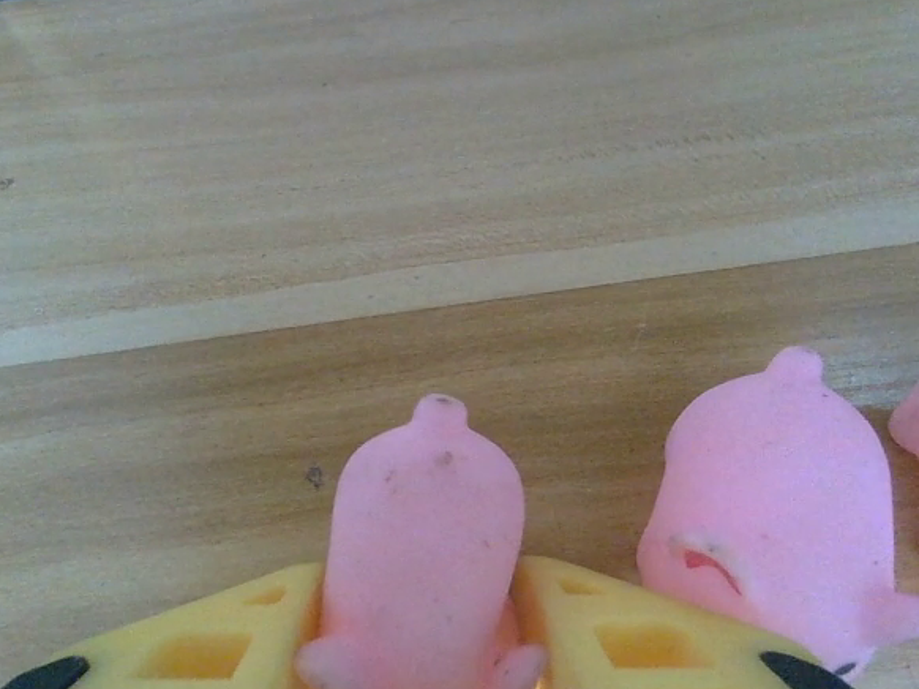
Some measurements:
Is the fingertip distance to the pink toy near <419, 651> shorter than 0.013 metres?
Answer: No.
